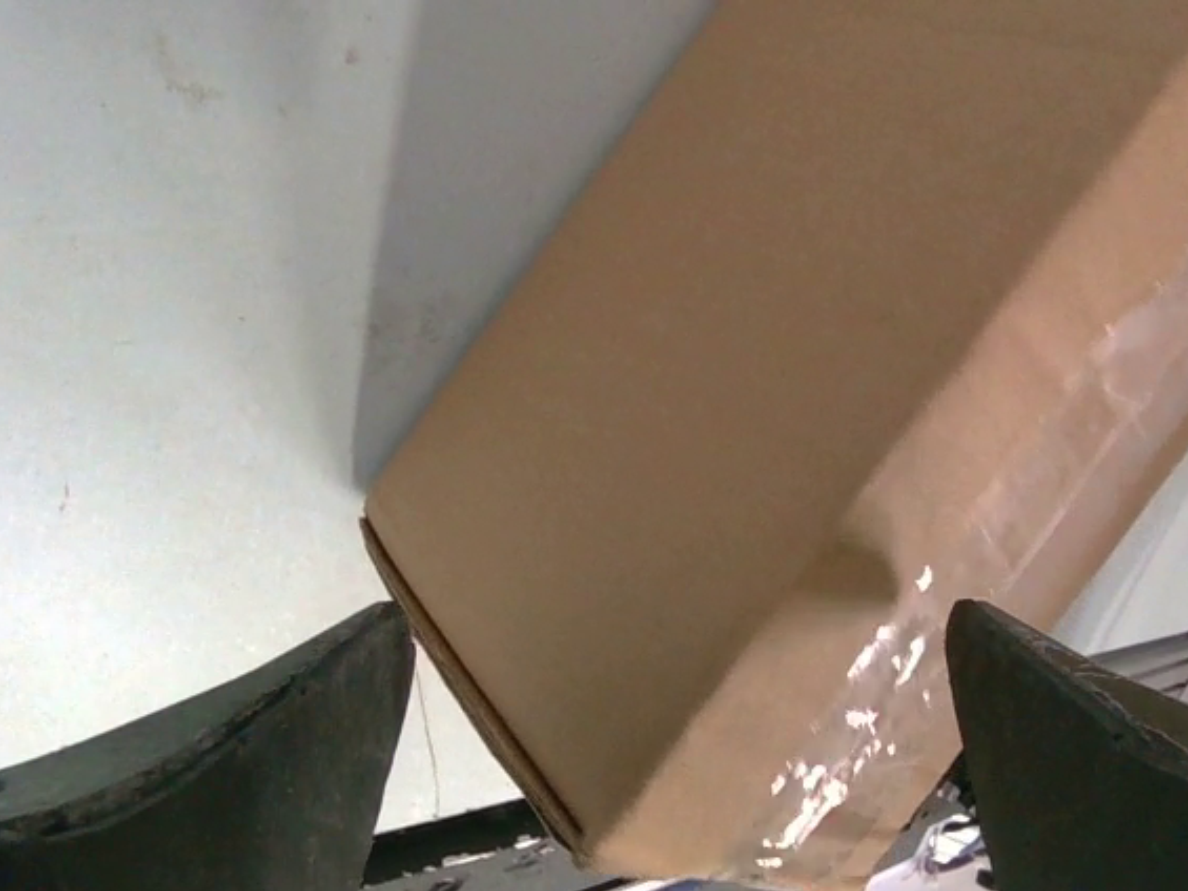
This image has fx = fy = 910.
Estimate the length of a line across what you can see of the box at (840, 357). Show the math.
Physical span: about 14.1 cm
Edge pixels: (595, 175), (1105, 553)
Span in the image = sqrt((1105 - 595)^2 + (553 - 175)^2) = 635 px
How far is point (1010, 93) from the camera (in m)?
0.149
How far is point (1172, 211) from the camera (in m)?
0.146
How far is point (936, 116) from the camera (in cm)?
15.6
